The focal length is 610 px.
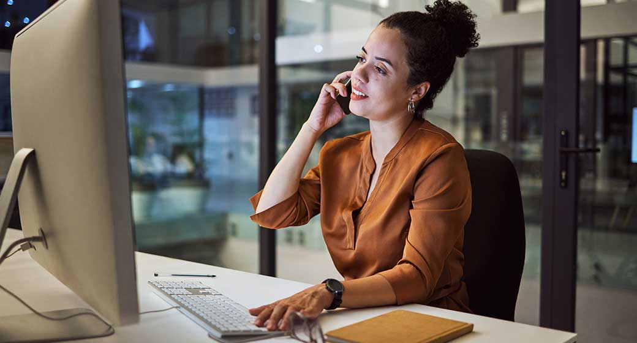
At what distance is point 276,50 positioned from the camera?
11.5 ft

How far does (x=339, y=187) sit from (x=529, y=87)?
1368mm

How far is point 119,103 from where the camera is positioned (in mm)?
814

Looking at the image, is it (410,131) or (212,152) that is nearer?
(410,131)

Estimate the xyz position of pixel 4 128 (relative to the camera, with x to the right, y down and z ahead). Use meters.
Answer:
(-1.39, -0.19, 2.70)

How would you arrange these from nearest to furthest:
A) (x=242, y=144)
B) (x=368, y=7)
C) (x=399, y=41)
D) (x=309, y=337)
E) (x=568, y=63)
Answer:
(x=309, y=337) < (x=399, y=41) < (x=568, y=63) < (x=368, y=7) < (x=242, y=144)

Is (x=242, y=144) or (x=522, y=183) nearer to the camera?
(x=522, y=183)

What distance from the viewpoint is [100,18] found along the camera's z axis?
0.79 metres

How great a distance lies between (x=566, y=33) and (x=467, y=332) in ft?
5.97

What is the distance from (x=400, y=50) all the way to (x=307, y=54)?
6.10 ft

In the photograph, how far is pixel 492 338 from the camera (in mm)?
1068

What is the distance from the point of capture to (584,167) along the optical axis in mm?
2562

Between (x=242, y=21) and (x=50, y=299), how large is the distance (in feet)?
9.81

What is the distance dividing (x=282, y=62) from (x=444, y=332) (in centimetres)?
265

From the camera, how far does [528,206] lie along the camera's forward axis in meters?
2.69

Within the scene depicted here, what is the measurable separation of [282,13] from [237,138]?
100 centimetres

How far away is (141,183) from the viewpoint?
4484 mm

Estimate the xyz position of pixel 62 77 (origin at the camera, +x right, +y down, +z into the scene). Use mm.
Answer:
(-381, -140, 908)

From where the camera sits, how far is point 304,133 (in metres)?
1.74

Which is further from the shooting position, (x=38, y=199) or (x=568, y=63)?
(x=568, y=63)

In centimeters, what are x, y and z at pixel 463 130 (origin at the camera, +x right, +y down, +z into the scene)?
(69, -20, 289)

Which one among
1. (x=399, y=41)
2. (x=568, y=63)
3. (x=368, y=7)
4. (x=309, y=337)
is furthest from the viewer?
(x=368, y=7)

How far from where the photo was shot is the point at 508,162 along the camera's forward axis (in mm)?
1741
